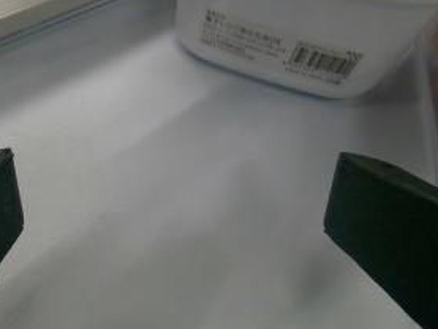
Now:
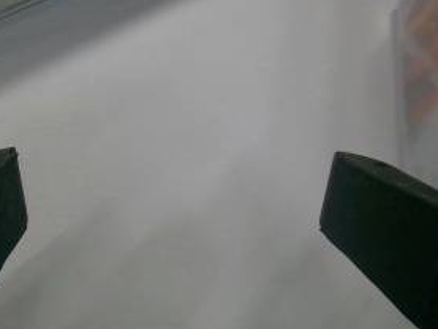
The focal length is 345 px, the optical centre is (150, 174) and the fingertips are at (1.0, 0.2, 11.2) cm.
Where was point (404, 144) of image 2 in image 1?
out of view
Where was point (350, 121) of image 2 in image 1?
[380, 134]
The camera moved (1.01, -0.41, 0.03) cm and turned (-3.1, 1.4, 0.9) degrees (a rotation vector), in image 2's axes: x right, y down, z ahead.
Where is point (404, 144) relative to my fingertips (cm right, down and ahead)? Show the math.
Match in image 1: out of view, so can't triangulate
Estimated depth ≈ 15.7 cm
Right of the camera = (x - centre x) · depth / focal length = (404 - 150) · 15.7 / 345 = 11.6 cm
Down from the camera = (y - centre y) · depth / focal length = (144 - 174) · 15.7 / 345 = -1.4 cm
Offset = (right, down, depth) - fingertips = (11.6, -1.4, 15.7) - (1.0, 0.2, 11.2) = (10.6, -1.6, 4.5) cm
If I closed now, would that point be between the fingertips? no
